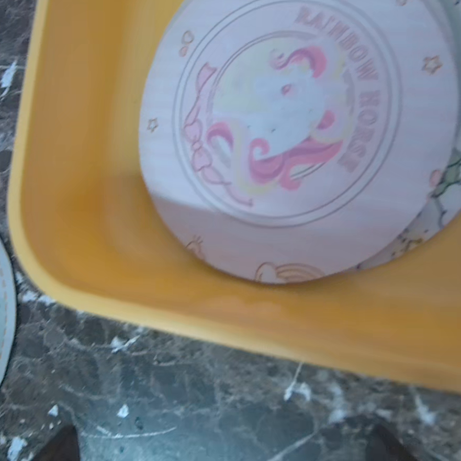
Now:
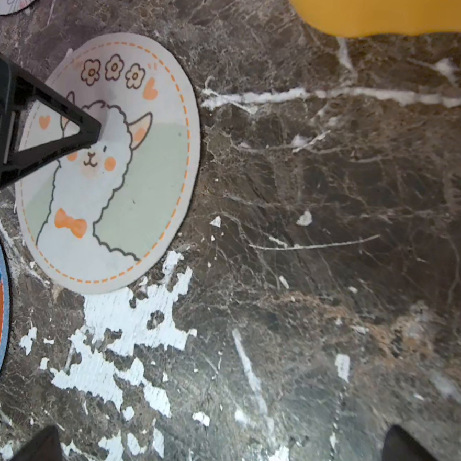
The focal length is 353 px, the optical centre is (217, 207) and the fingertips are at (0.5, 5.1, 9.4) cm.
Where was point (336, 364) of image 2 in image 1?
out of view
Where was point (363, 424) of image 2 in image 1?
out of view
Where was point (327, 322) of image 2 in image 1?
out of view
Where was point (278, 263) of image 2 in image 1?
[104, 451]
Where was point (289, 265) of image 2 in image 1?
[112, 453]
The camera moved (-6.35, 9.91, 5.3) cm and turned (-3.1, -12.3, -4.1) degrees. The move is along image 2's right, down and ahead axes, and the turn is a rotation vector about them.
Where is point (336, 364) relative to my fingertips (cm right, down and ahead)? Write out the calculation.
Same point in image 1: out of view, so can't triangulate
Estimated depth ≈ 16.9 cm
Right of the camera ≈ 5.7 cm
Down from the camera ≈ 7.1 cm
Offset = (right, down, depth) - fingertips = (5.7, 7.1, 16.9) - (0.5, 5.1, 9.4) = (5.2, 2.0, 7.5) cm
Between the fingers? no
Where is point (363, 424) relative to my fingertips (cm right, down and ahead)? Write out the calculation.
Same point in image 1: out of view, so can't triangulate
Estimated depth ≈ 16.1 cm
Right of the camera ≈ 6.7 cm
Down from the camera ≈ 9.3 cm
Offset = (right, down, depth) - fingertips = (6.7, 9.3, 16.1) - (0.5, 5.1, 9.4) = (6.2, 4.2, 6.7) cm
Between the fingers? no
